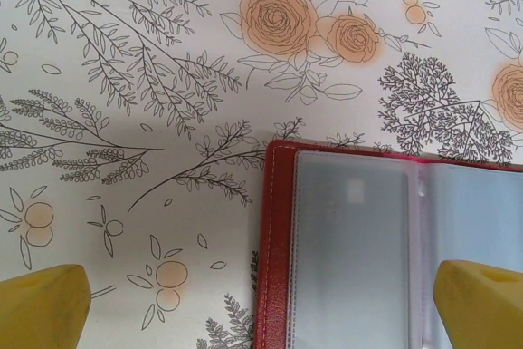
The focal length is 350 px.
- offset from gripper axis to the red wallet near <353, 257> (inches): right 1.6, then down 1.6
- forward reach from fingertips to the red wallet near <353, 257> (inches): 2.1
